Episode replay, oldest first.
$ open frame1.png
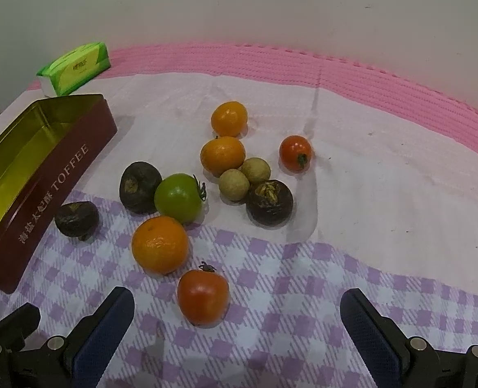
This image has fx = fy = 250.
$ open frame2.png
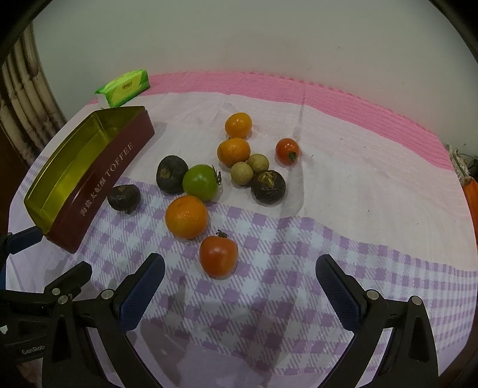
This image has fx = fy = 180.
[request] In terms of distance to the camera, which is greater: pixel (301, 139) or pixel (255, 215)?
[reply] pixel (301, 139)
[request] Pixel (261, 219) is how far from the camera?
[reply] roughly 18.2cm
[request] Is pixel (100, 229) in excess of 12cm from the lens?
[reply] yes
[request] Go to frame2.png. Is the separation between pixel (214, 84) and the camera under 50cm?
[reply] yes
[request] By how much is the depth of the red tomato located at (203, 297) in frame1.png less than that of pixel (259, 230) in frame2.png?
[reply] 4.0cm
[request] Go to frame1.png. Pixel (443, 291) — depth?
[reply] roughly 14.6cm
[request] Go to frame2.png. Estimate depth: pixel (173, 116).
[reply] roughly 29.2cm
